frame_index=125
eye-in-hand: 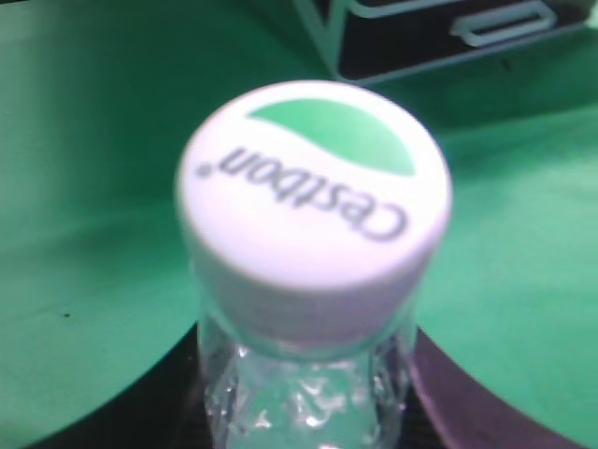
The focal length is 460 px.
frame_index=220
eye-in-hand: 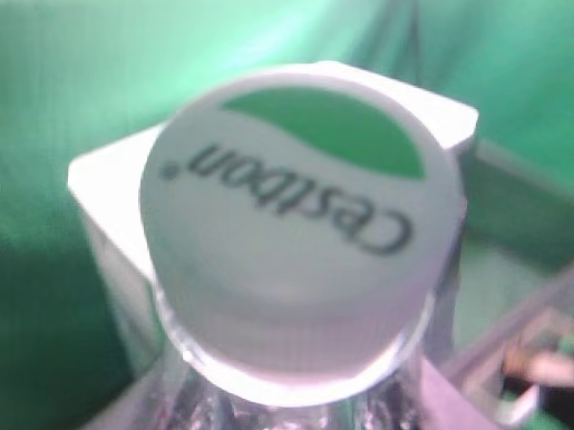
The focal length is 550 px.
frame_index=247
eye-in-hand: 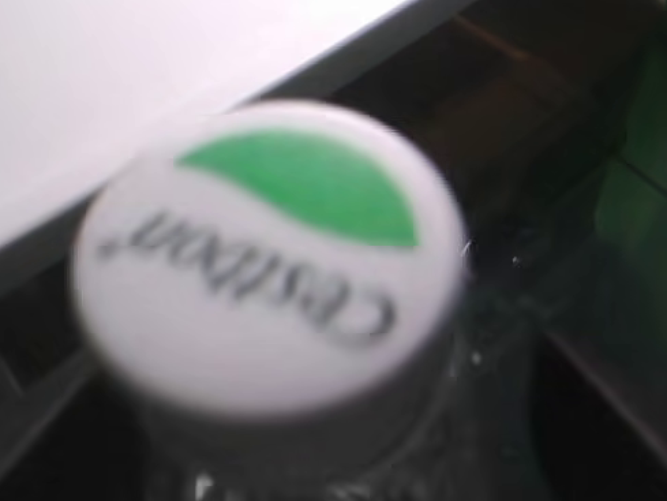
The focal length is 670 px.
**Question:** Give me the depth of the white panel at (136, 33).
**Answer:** 8 in

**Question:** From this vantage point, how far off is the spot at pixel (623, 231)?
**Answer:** 19 in

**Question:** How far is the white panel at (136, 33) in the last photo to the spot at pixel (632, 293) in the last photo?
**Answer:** 15 in

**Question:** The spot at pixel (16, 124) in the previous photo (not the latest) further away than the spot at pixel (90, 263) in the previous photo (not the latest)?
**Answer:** no

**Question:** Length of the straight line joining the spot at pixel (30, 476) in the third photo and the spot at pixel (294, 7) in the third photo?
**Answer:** 6 in

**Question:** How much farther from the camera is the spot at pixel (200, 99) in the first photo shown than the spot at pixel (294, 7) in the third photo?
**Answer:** 12 in

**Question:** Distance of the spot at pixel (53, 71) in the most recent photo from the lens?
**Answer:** 8 in

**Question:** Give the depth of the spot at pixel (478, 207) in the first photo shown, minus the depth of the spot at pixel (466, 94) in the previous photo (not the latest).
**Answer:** -14 in

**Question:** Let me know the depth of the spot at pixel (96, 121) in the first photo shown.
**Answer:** 19 in

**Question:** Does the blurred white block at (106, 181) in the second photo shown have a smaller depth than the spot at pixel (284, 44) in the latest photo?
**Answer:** no

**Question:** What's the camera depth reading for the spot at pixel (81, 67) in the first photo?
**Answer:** 20 in

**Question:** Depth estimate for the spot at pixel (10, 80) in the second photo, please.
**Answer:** 19 in

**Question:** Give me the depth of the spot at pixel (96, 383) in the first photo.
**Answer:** 14 in

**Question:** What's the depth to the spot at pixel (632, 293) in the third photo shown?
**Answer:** 18 in

